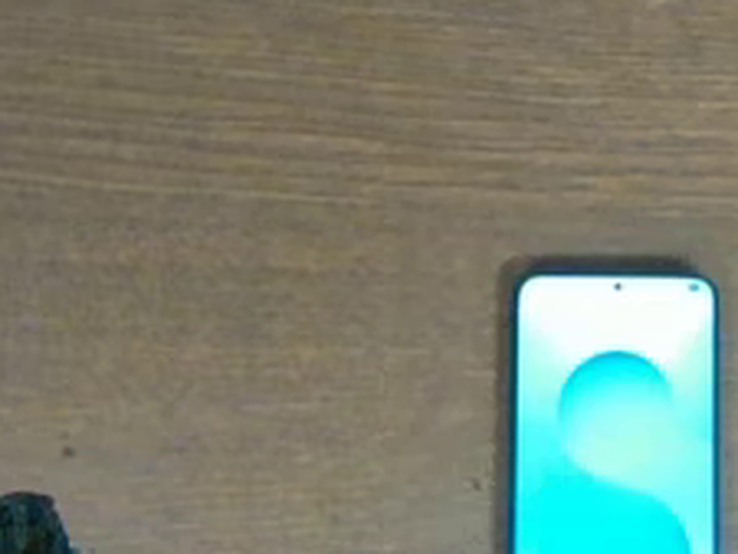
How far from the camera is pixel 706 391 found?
1.234ft

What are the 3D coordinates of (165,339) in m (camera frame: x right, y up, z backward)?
(-0.066, -0.020, -0.387)

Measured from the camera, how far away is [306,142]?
0.390m

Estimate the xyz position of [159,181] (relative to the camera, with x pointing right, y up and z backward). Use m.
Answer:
(-0.070, 0.034, -0.389)

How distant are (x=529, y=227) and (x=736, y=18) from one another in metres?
0.117

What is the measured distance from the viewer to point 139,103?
391 millimetres

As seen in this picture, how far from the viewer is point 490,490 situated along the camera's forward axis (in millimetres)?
384

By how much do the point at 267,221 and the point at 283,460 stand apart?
0.083m

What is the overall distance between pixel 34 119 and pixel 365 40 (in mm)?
115

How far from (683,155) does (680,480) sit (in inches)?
4.72

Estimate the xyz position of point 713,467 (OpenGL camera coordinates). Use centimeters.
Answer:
(12.4, -6.9, -37.5)

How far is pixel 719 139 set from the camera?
0.390m

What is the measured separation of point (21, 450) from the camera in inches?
15.18

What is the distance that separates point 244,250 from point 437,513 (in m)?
0.114

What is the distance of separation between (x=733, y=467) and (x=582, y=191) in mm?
117

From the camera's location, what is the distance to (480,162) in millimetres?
389

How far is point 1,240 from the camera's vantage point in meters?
0.389

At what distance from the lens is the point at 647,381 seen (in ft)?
1.234
